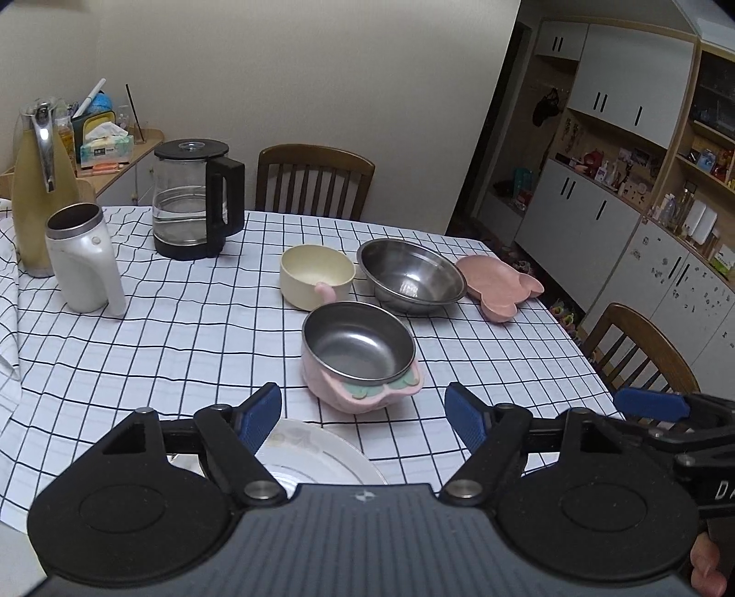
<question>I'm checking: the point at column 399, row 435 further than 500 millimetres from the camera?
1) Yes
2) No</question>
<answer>2) No</answer>
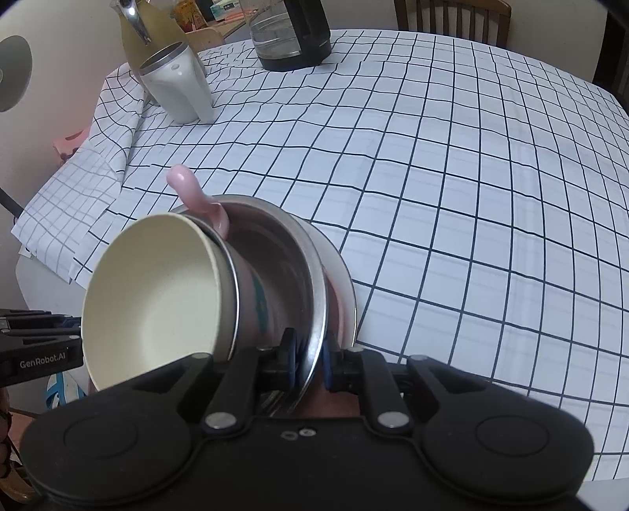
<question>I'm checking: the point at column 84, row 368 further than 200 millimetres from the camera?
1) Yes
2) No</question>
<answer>1) Yes</answer>
